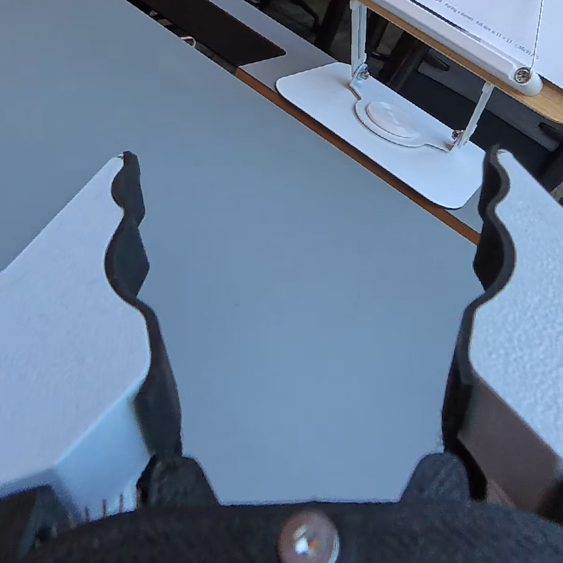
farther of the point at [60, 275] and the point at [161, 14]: The point at [161, 14]
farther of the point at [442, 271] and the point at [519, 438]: The point at [442, 271]
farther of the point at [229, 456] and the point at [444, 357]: The point at [444, 357]
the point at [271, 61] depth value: 536 mm
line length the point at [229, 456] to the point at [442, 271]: 221 mm
